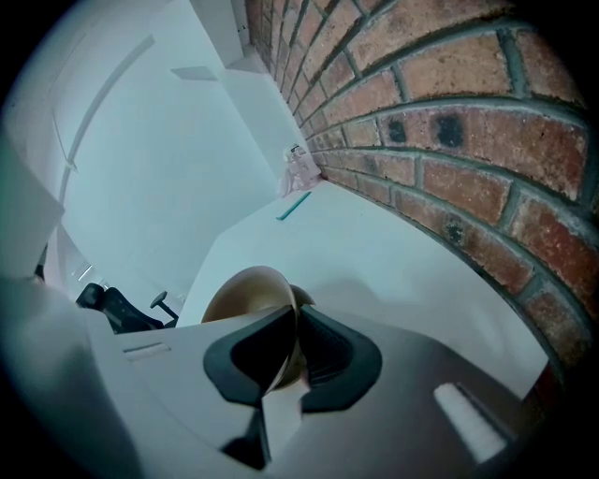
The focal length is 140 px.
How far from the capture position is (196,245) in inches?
34.44

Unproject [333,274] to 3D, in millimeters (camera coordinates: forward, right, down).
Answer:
(208, 54, 59)

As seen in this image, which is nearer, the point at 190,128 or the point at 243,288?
the point at 243,288

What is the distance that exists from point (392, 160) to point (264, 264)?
31.7 centimetres

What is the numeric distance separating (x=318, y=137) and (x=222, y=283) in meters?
0.52

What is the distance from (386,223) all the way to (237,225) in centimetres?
62.3

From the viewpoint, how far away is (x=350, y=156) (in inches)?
11.65

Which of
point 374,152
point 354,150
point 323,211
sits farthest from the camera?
point 323,211

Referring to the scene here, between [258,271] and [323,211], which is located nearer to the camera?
[258,271]

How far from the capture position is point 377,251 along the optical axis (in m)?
0.20

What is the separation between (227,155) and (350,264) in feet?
2.58

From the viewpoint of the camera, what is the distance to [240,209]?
2.640ft

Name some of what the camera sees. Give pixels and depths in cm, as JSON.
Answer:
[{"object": "bowl", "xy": [241, 290], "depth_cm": 14.3}]

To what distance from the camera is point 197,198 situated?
725 millimetres

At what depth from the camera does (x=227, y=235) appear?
2.008ft

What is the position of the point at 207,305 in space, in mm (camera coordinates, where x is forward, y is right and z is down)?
(288, -221, 170)

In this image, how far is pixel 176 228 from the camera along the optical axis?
0.79 meters

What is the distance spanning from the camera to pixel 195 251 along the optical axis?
2.937 ft
